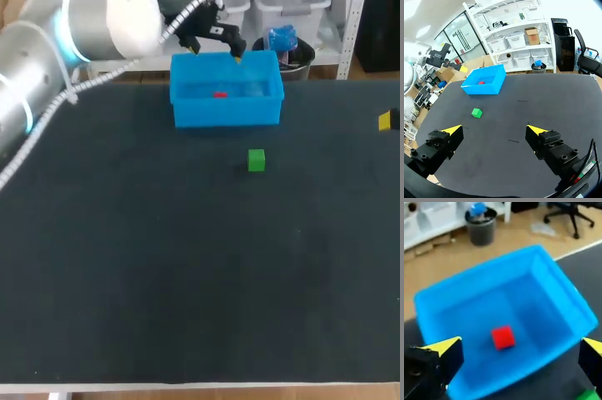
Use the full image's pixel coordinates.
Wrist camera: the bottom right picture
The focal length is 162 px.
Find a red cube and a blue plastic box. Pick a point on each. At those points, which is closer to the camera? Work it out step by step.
Red cube: at (504, 336), depth ≈ 22.9 cm
Blue plastic box: at (522, 278), depth ≈ 31.9 cm
Depths: 22.9 < 31.9
Closer: red cube
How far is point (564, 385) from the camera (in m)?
0.224
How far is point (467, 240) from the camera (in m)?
1.322
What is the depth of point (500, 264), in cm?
25.6
